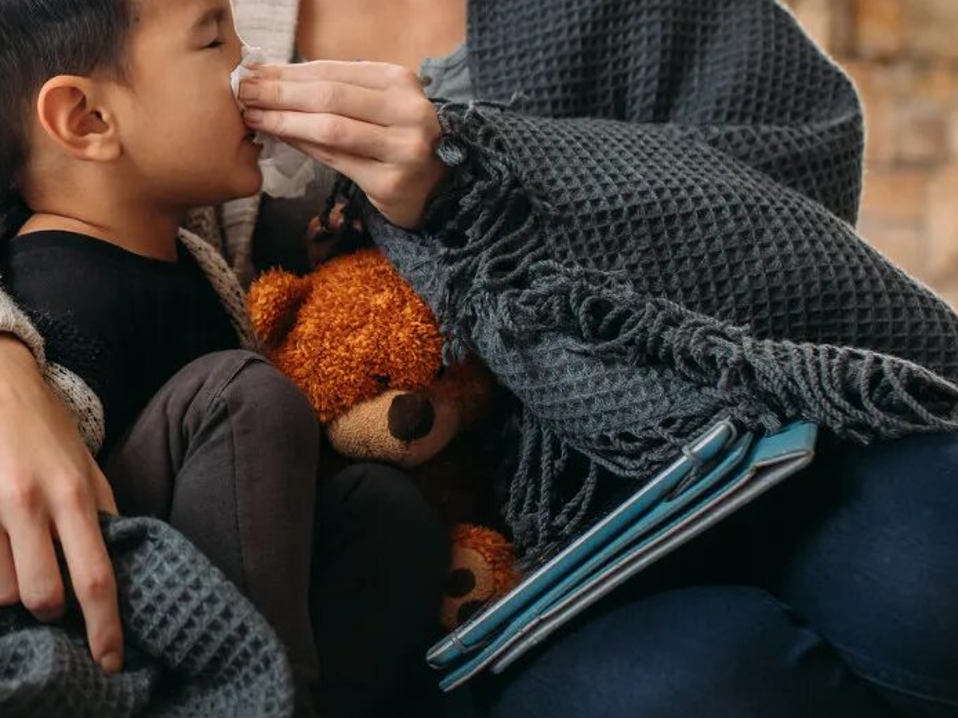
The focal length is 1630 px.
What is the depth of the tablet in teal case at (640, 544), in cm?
100.1
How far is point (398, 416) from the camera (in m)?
1.176
